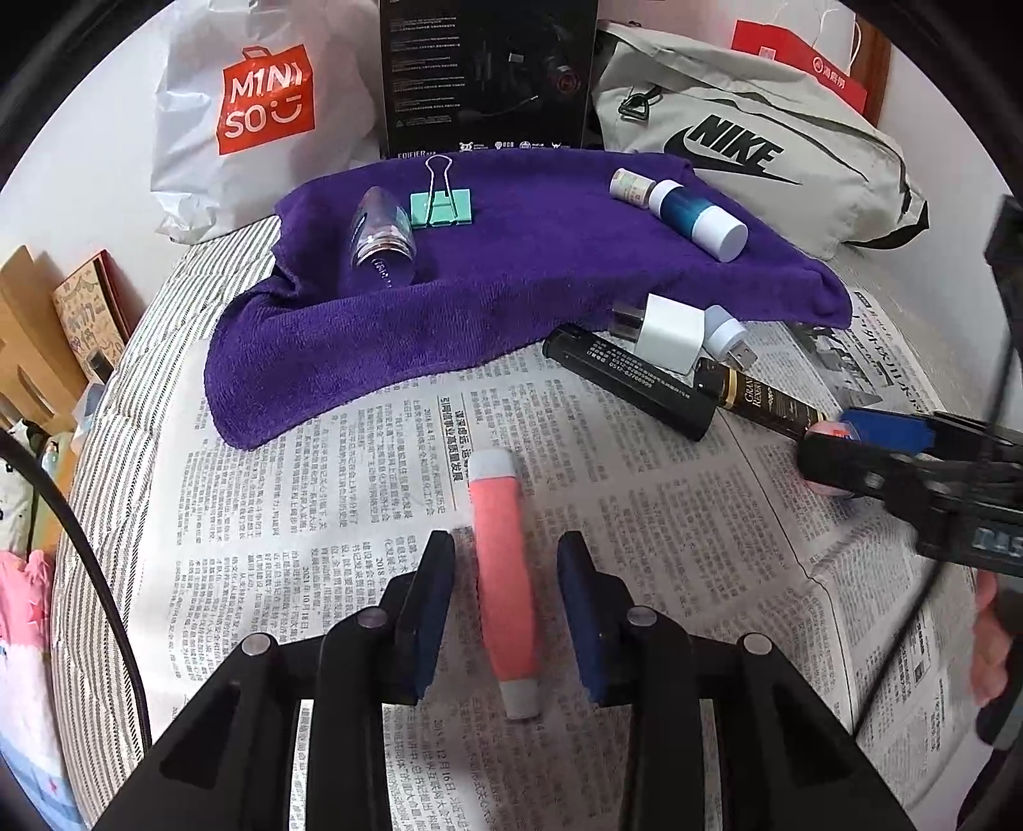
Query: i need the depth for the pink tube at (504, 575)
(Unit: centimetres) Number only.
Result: 10.9
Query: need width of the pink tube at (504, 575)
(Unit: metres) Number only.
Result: 0.016
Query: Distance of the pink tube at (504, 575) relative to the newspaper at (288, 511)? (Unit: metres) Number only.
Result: 0.085
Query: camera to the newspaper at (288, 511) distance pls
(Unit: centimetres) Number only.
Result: 13.0
